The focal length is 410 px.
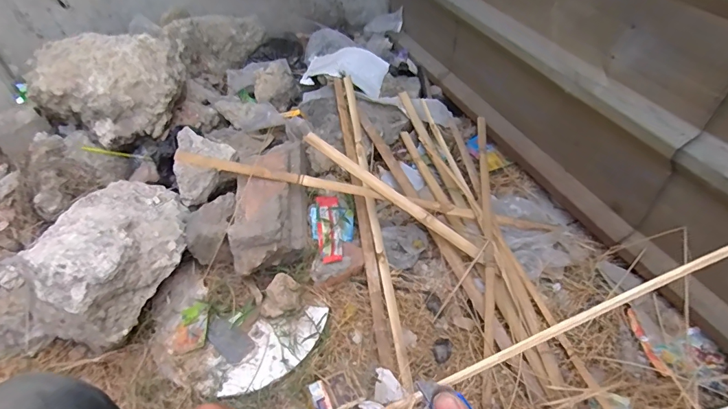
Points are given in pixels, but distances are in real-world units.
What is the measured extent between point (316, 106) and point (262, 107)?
0.530 feet

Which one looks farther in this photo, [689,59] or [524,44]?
[524,44]

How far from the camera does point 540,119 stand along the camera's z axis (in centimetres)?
102.9

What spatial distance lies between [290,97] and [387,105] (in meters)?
0.306

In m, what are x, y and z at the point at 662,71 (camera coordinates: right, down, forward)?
(0.523, -0.233, 0.720)

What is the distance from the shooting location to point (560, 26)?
0.872 m

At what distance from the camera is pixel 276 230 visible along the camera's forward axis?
2.806 feet

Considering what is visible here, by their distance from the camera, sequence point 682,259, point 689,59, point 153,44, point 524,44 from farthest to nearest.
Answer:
point 153,44 > point 524,44 > point 682,259 > point 689,59

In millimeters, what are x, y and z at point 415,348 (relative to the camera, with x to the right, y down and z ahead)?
(106, 295, 842)

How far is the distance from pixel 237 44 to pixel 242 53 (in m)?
0.033

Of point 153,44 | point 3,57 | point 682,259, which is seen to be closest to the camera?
point 682,259

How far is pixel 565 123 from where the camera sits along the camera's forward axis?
96.3 centimetres

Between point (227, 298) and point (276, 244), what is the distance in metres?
0.163

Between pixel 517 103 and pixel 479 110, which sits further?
pixel 479 110

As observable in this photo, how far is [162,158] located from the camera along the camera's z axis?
1035mm

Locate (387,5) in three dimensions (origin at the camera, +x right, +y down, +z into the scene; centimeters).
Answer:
(9.0, -75.9, 156.1)

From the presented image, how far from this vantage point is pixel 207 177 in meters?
0.970

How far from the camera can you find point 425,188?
42.65 inches

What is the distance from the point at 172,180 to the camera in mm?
1041

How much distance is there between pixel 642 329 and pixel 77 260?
1.078 meters

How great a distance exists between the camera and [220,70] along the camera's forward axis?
4.644ft

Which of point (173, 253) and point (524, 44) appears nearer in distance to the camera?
point (173, 253)

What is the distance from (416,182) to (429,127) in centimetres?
18.5
